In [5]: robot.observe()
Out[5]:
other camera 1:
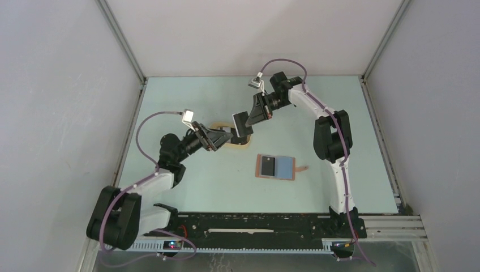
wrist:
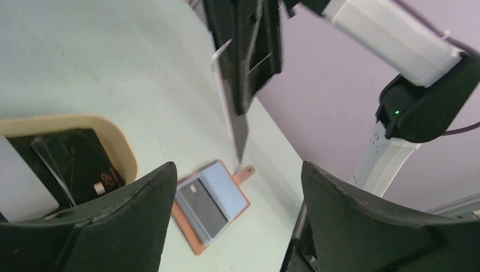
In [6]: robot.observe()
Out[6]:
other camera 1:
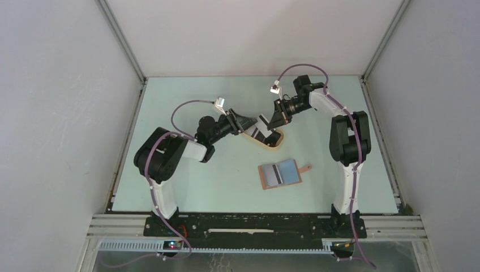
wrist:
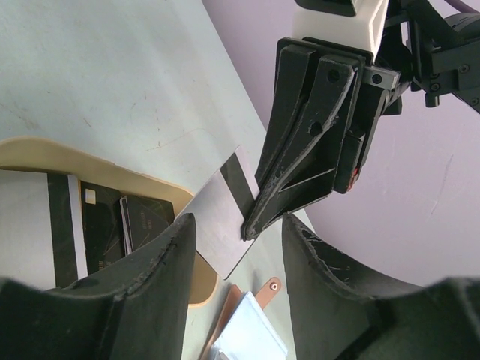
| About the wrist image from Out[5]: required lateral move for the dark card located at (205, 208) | Left |
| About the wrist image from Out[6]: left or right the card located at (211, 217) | Left |
